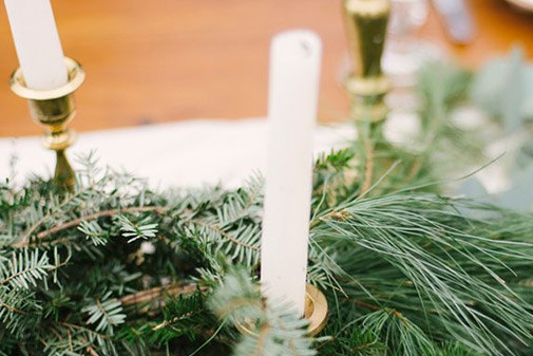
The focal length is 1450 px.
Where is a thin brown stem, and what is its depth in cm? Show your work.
Position in the image: (81, 220)
Endpoints: (13, 244), (166, 206)
Apparent size = √((166 − 13)² + (244 − 206)²) = 158 px
Real size ≈ 7.8 cm
Distance from the camera = focal length × real size ÷ apparent size = 1450 × 7.8 ÷ 158 = 71.6 cm
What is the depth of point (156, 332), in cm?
71.8
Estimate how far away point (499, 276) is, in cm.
75.9
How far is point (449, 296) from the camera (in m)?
0.72
